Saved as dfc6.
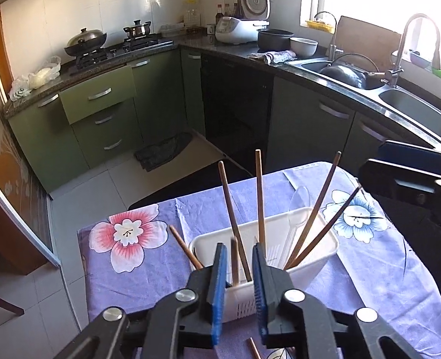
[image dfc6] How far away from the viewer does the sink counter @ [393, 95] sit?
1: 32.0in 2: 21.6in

1

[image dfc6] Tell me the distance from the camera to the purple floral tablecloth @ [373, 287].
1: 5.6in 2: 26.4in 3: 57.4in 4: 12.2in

4

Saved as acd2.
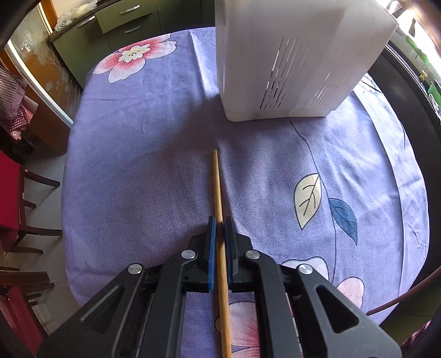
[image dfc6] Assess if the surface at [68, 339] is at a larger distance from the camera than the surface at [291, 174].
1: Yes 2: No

1

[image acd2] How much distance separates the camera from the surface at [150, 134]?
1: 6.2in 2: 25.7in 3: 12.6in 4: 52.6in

1

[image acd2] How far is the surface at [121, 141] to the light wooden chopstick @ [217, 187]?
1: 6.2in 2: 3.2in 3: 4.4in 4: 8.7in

3

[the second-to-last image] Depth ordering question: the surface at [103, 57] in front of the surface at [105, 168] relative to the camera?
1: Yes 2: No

1

